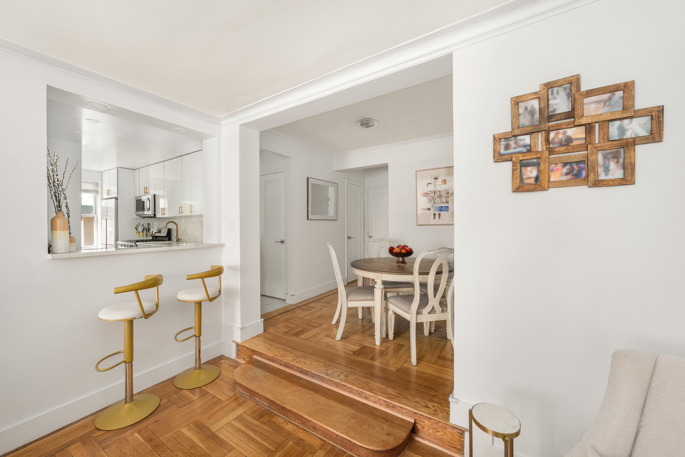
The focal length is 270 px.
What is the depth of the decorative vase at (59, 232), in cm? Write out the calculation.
Edge pixels: (59, 211), (60, 253)
Physical span: about 31.1 cm
Span in the image = sqrt((60 - 59)^2 + (253 - 211)^2) = 42 px
Distance = focal length * physical span / span in the image = 270 * 31.1 / 42 = 199.9 cm
